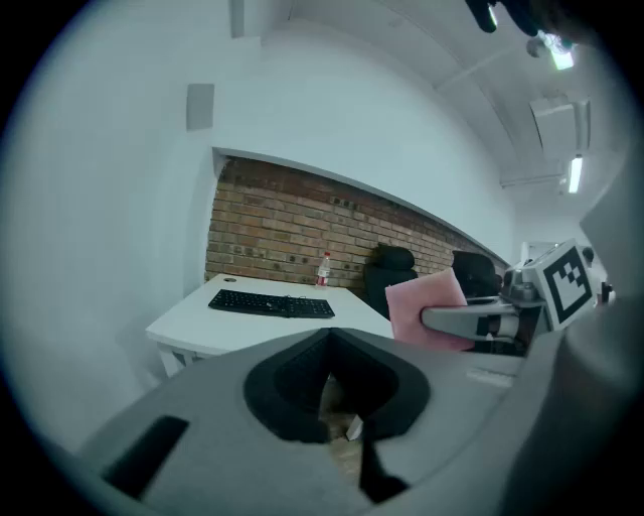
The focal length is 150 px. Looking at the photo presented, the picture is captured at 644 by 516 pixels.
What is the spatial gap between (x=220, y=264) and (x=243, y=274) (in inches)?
5.68

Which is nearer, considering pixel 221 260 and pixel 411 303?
pixel 411 303

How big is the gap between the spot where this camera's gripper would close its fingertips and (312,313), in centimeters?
44.6

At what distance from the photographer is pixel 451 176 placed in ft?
3.60

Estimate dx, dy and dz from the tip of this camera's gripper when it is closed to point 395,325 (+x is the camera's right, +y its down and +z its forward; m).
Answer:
(0.080, 0.033, 0.065)

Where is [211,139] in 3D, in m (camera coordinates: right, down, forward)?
(-0.582, -0.598, 0.547)

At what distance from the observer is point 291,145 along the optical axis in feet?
2.24

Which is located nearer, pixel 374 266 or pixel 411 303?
pixel 411 303

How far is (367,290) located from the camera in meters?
0.87

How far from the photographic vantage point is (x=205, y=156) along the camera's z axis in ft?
1.80

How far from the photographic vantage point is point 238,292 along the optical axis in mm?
538

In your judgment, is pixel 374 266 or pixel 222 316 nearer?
pixel 222 316

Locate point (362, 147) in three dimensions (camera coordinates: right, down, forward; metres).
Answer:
(0.220, -0.673, 0.803)

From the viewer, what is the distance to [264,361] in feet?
0.20

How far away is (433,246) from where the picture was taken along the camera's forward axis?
1286mm

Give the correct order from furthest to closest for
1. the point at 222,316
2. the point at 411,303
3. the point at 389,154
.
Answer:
the point at 389,154, the point at 222,316, the point at 411,303

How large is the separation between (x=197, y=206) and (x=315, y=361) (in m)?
0.88

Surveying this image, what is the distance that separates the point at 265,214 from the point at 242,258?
0.29 meters

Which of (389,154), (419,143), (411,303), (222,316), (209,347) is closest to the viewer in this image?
(411,303)

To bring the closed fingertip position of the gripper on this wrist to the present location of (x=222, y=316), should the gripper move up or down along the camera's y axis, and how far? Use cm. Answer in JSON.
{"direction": "down", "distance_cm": 13.2}

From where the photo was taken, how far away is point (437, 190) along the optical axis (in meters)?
1.04

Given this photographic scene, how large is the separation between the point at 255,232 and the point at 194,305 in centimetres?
52.0

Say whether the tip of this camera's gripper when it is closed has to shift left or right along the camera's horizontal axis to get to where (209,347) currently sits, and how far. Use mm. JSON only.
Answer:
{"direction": "left", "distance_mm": 278}

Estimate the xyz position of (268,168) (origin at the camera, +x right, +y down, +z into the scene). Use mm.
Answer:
(-348, -527, 799)

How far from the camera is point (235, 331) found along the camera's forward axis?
14.19 inches

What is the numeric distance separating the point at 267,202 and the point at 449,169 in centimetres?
159.9

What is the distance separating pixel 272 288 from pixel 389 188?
3.039 ft
